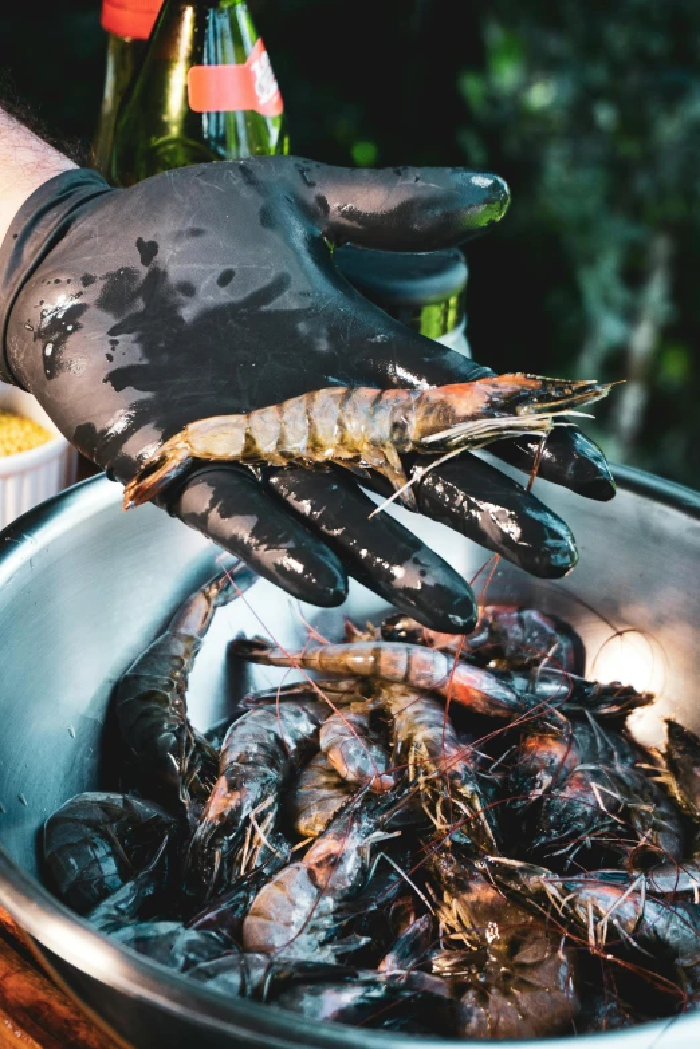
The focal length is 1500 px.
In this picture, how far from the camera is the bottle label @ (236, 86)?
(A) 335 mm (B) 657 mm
(B)

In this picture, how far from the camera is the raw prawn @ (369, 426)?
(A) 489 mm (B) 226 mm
(A)

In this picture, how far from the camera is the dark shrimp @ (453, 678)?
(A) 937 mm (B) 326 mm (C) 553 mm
(C)

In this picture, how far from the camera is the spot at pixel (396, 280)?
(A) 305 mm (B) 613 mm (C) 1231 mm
(B)

